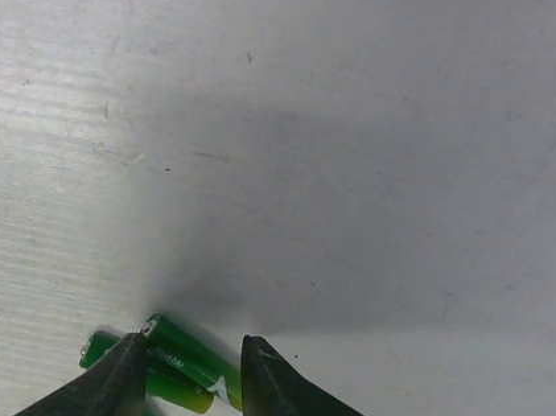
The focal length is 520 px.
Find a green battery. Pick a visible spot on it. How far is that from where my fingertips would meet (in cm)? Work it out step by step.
Where the fingertips would meet: pixel (191, 343), depth ≈ 14.9 cm
Green battery: pixel (171, 342), depth ≈ 15.4 cm
Ahead = object depth - fingertip depth = 15.4 - 14.9 = 0.5 cm
Right of the fingertips ≈ -0.6 cm
Down from the fingertips ≈ 0.0 cm
Total distance = sqrt(ahead^2 + right^2 + down^2) = sqrt(0.5^2 + (-0.6)^2 + 0.0^2) = 0.8 cm
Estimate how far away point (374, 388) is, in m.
0.171
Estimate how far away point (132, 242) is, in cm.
13.9
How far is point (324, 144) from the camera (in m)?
0.120
